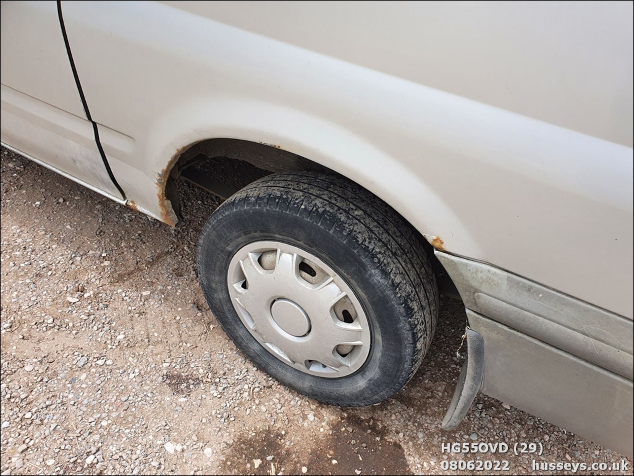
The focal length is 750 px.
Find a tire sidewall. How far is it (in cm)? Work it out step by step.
Location: (344, 265)
Opposite edges: (209, 220), (401, 383)
Size in pixels = √((401 - 209)² + (383 - 220)²) = 252 px
Real size ≈ 59.5 cm
Depth = focal length × real size / size in pixels = 750 × 59.5 / 252 = 177.1 cm
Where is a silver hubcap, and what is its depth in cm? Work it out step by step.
Location: (299, 309)
Opposite edges: (236, 253), (361, 364)
Size in pixels = √((361 - 236)² + (364 - 253)²) = 167 px
Real size ≈ 40.4 cm
Depth = focal length × real size / size in pixels = 750 × 40.4 / 167 = 181.4 cm
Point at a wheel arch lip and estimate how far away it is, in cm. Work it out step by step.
Location: (309, 148)
Opposite edges: (157, 125), (474, 241)
Size in pixels = √((474 - 157)² + (241 - 125)²) = 338 px
Real size ≈ 69.7 cm
Depth = focal length × real size / size in pixels = 750 × 69.7 / 338 = 154.7 cm
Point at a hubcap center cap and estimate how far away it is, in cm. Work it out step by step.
Location: (290, 317)
Opposite edges: (274, 302), (307, 333)
Size in pixels = √((307 - 274)² + (333 - 302)²) = 45 px
Real size ≈ 11.0 cm
Depth = focal length × real size / size in pixels = 750 × 11.0 / 45 = 183.3 cm
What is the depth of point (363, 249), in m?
1.629
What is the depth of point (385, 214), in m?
1.691
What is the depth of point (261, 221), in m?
1.729
